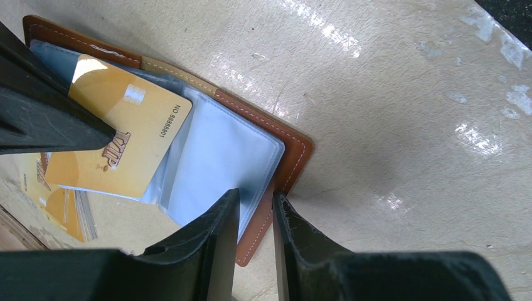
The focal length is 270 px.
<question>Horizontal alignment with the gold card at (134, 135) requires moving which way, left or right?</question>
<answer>left</answer>
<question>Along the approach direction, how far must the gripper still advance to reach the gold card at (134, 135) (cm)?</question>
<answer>2.6 cm</answer>
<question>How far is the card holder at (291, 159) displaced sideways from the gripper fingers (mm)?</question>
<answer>19 mm right</answer>
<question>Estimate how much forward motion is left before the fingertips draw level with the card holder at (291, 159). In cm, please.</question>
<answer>0.9 cm</answer>
